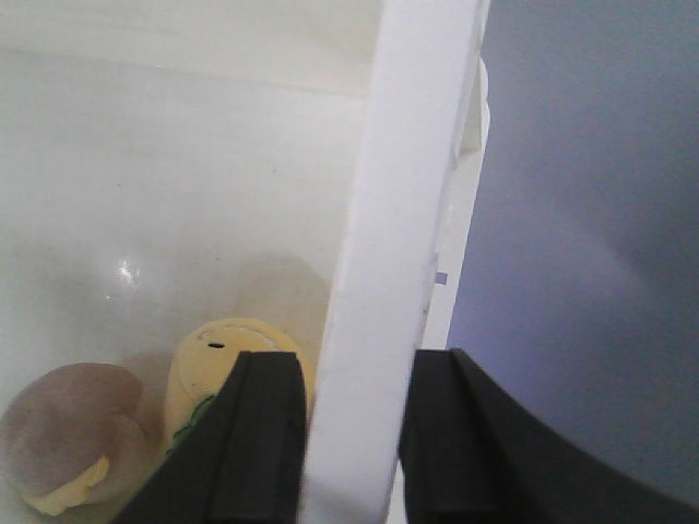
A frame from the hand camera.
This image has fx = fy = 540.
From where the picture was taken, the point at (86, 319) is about 13.6 in away.
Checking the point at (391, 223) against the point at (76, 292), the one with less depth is the point at (391, 223).
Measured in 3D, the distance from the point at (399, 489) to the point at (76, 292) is 10.5 in.
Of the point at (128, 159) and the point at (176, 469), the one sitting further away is the point at (128, 159).
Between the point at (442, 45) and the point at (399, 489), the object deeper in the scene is the point at (399, 489).
